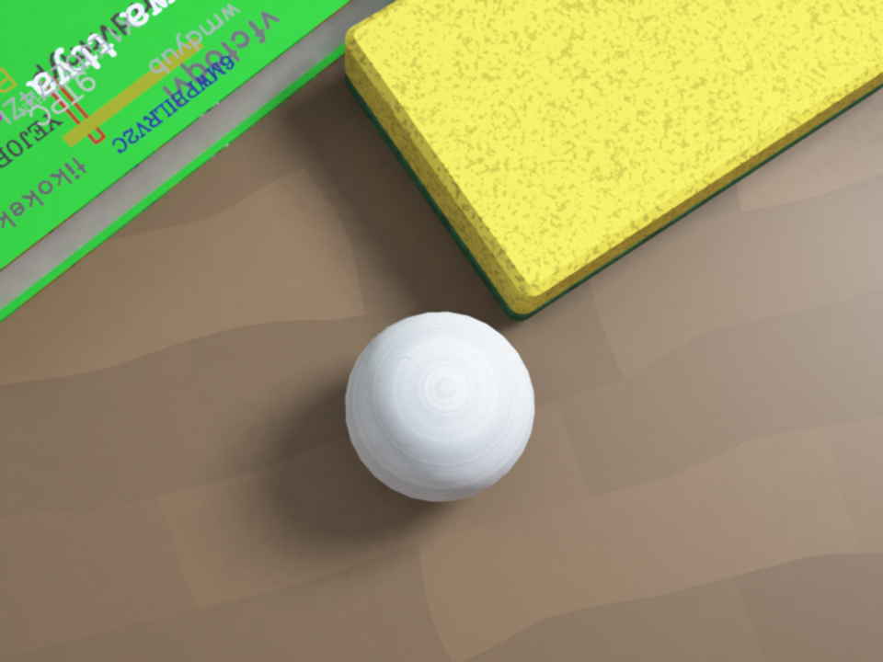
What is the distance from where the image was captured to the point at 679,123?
0.997ft

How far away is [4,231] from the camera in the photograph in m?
0.288

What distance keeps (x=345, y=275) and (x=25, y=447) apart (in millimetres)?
80

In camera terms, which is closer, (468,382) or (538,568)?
(468,382)

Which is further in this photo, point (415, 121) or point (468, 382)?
point (415, 121)

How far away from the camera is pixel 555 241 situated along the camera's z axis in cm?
29.6

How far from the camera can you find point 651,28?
0.309 metres

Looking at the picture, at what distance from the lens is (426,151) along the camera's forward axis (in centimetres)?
30.0

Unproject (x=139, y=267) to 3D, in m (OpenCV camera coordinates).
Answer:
(-0.069, -0.015, 0.314)

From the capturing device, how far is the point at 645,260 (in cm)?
32.3

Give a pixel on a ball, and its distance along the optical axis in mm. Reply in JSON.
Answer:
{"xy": [439, 406], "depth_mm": 271}

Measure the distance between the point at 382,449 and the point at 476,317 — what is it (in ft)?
0.171

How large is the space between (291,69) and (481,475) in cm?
10.7

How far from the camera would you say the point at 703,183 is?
30.2 centimetres

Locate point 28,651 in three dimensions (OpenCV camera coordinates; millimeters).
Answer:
(-88, 68, 293)

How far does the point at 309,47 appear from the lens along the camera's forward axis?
31.6 cm

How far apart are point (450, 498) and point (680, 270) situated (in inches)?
3.23
